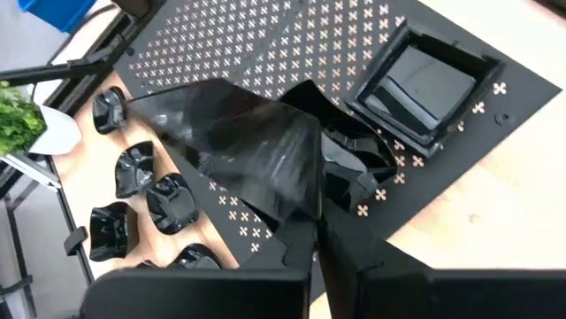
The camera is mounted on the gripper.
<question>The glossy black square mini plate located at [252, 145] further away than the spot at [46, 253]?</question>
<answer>No.</answer>
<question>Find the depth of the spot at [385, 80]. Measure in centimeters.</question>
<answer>19.6 cm.</answer>
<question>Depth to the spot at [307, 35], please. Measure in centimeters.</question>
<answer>23.3 cm.</answer>
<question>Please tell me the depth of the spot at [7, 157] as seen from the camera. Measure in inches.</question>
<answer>20.6 in.</answer>
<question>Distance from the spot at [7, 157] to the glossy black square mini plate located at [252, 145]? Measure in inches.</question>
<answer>25.5 in.</answer>
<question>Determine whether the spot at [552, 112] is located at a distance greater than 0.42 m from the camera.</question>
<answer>No.</answer>
